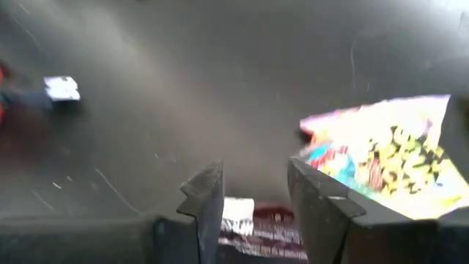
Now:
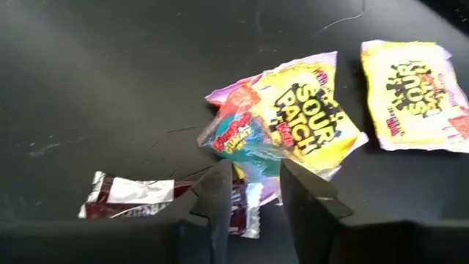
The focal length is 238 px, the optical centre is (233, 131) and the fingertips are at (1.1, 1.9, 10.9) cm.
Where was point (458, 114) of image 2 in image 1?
out of view
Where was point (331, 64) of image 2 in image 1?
[441, 108]
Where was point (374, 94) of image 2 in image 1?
out of view
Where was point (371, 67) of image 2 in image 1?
out of view
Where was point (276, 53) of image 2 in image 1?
[370, 91]
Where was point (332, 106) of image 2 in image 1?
[435, 154]
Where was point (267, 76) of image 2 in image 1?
[365, 111]
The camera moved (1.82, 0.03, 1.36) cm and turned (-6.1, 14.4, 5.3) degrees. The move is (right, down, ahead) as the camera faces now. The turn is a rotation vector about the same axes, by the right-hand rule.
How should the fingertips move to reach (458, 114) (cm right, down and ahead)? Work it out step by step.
Same point in image 1: out of view, so can't triangulate
Depth ≈ 15.9 cm
Right of the camera ≈ 15.2 cm
Down from the camera ≈ -1.2 cm
Offset = (right, down, depth) − fingertips = (15.2, -1.2, 15.9) − (1.1, 1.9, 10.9) = (14.1, -3.1, 5.0) cm
Would closing now pinch that exact spot? no
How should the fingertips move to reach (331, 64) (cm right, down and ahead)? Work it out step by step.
Same point in image 1: (441, 108)
Lens distortion: small, but the point shifts too little to triangulate reliably
Depth ≈ 14.4 cm
Right of the camera = (x − centre x) × depth ÷ focal length = (331 − 233) × 14.4 ÷ 238 = 5.9 cm
Down from the camera = (y − centre y) × depth ÷ focal length = (64 − 131) × 14.4 ÷ 238 = -4.1 cm
Offset = (right, down, depth) − fingertips = (5.9, -4.1, 14.4) − (1.1, 1.9, 10.9) = (4.8, -6.0, 3.5) cm
Would closing now pinch that exact spot? no
